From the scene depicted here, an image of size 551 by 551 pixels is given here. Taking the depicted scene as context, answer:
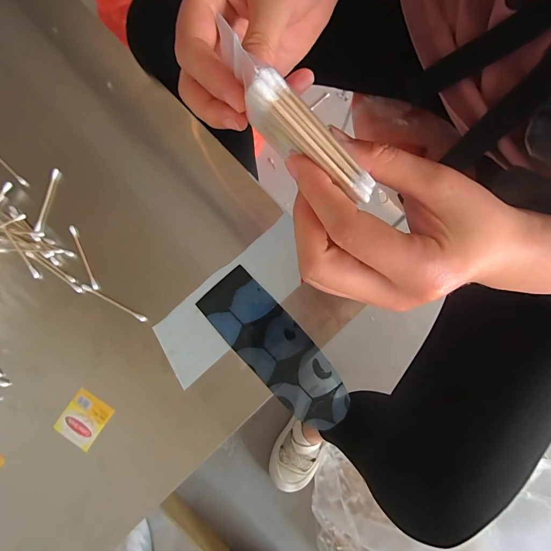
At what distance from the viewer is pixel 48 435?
0.976 ft

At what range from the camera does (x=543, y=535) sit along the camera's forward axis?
0.54 m

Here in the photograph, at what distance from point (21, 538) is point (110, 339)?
180mm

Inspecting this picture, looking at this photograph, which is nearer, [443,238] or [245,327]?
[443,238]

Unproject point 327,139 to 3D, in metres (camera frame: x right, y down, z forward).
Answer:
(0.023, -0.062, 0.146)

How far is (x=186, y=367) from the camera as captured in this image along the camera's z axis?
0.31 metres

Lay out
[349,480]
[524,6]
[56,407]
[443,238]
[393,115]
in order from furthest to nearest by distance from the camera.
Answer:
[349,480], [393,115], [56,407], [524,6], [443,238]

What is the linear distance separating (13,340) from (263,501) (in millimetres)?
593

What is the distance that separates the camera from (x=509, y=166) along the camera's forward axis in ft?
0.93

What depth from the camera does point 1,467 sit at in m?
0.29

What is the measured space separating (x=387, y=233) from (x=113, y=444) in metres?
0.30

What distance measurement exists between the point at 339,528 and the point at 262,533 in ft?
0.51

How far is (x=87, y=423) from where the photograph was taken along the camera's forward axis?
298mm

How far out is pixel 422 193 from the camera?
15.4cm

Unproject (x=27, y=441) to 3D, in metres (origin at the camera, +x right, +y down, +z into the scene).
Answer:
(-0.229, 0.152, 0.296)

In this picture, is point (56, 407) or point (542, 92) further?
point (56, 407)

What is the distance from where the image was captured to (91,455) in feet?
0.96

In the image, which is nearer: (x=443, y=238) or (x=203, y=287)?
(x=443, y=238)

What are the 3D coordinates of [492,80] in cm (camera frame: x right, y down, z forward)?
(19.4, -17.4, 28.7)

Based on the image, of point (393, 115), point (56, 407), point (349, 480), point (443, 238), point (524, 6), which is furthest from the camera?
point (349, 480)

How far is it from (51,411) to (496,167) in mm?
470

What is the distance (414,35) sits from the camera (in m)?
0.30
